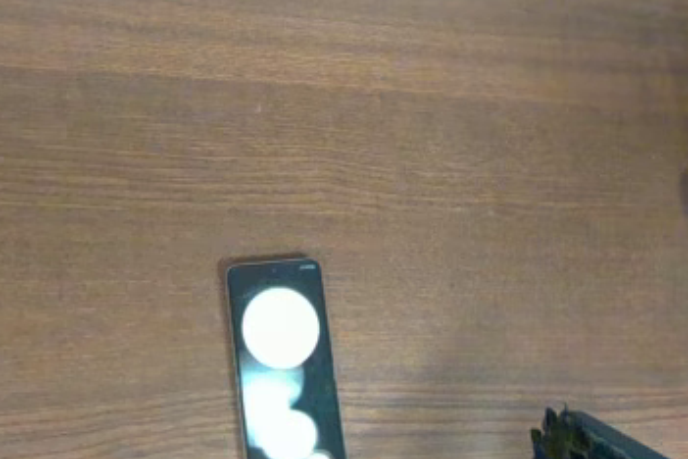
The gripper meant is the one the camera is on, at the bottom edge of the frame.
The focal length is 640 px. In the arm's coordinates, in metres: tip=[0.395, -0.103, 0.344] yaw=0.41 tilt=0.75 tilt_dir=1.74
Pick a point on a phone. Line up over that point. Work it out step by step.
Phone: pixel (279, 320)
Where the gripper would land: (137, 402)
Gap right in the image: about 0.097 m
Gap up in the image: about 0.057 m
Image right, in the arm's axes = (cos(yaw), sin(yaw)) = (cos(0.41), sin(0.41)) = (0.917, 0.399)
Image up, in the arm's axes = (-sin(yaw), cos(yaw)) = (-0.399, 0.917)
Move = gap right * image right + gap up * image up = 0.097 * (0.917, 0.399) + 0.057 * (-0.399, 0.917) = (0.066, 0.091) m
Target = tip + move = (0.395, -0.103) + (0.066, 0.091) = (0.461, -0.012) m
Length of the move = sqrt(0.066^2 + 0.091^2) = 0.112 m
Lined up already (within 0.02 m)? 0.112 >= 0.02, so no
